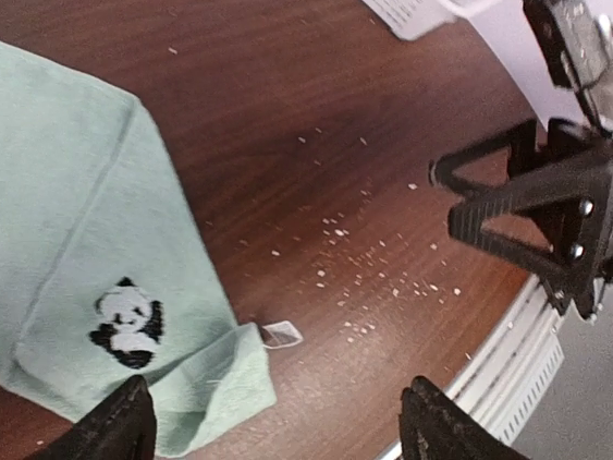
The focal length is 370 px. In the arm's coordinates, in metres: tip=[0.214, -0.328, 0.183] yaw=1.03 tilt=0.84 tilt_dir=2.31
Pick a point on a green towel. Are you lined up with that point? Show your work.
Green towel: pixel (66, 277)
Where the gripper would land if lowered straight down: (208, 366)
Gap right in the picture ≈ -0.106 m
Gap up in the picture ≈ 0.054 m
Picture right, in the arm's axes = (cos(yaw), sin(yaw)) = (cos(1.03), sin(1.03)) = (0.515, 0.857)
Picture up, in the arm's axes = (-sin(yaw), cos(yaw)) = (-0.857, 0.515)
Move = gap right * picture right + gap up * picture up = -0.106 * (0.515, 0.857) + 0.054 * (-0.857, 0.515) = (-0.101, -0.063) m
Goal = tip + move = (0.214, -0.328) + (-0.101, -0.063) = (0.113, -0.391) m
Length of the move = sqrt((-0.101)^2 + (-0.063)^2) = 0.119 m
Lined up (within 0.02 m)? 0.119 >= 0.02, so no
